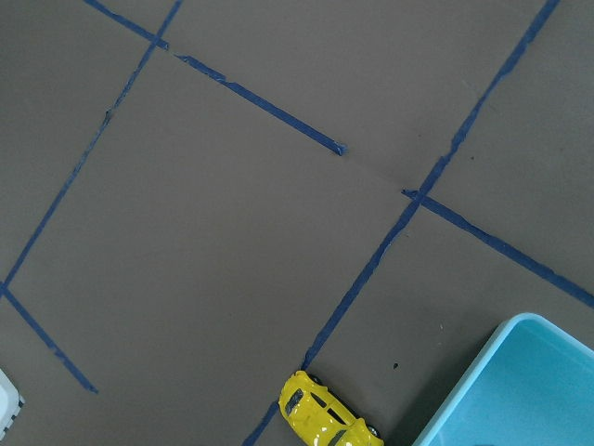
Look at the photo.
Estimate the real-world distance between the spot at pixel (x=159, y=201) and the spot at pixel (x=5, y=405). Report lengths in m. Measured in 3D, the distance from the spot at pixel (x=159, y=201) to the spot at pixel (x=5, y=405) is 0.336 m.
From the spot at pixel (x=403, y=107), how far is the spot at pixel (x=56, y=372)? Report lengths in m. The spot at pixel (x=403, y=107) and the spot at pixel (x=56, y=372) sit about 0.527 m from each other.
So how far is the spot at pixel (x=22, y=376) from the spot at pixel (x=325, y=183)? Report lengths in m. The spot at pixel (x=22, y=376) and the spot at pixel (x=325, y=183) are 0.471 m apart.
Which one is less deep in the scene, the spot at pixel (x=403, y=107) or the spot at pixel (x=56, y=372)? In this photo, of the spot at pixel (x=403, y=107) and the spot at pixel (x=56, y=372), the one closer to the camera is the spot at pixel (x=403, y=107).
Please compare the spot at pixel (x=325, y=183) and the spot at pixel (x=159, y=201) and say which is nearer to the camera. Of the spot at pixel (x=325, y=183) and the spot at pixel (x=159, y=201), the one in front from the camera's view is the spot at pixel (x=325, y=183).
Report the depth difference of the spot at pixel (x=22, y=376) with respect to the spot at pixel (x=329, y=179). Report lengths in m. The extra depth of the spot at pixel (x=22, y=376) over the spot at pixel (x=329, y=179) is 0.101 m.
Compute the depth of the spot at pixel (x=5, y=405) in camera coordinates. Report lengths in m. In this image, the depth of the spot at pixel (x=5, y=405) is roughly 0.551 m.
